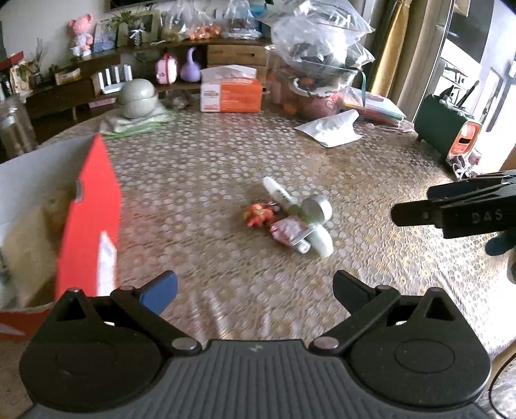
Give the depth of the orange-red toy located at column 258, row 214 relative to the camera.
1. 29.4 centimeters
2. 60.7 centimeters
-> 1. 29.4 centimeters
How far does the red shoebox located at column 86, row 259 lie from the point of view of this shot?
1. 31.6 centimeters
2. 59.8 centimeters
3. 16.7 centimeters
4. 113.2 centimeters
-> 3. 16.7 centimeters
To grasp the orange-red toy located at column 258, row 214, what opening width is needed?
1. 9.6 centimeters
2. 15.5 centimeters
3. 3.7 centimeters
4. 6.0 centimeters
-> 3. 3.7 centimeters
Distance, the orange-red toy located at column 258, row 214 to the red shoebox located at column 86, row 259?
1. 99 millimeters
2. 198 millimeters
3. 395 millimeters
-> 2. 198 millimeters
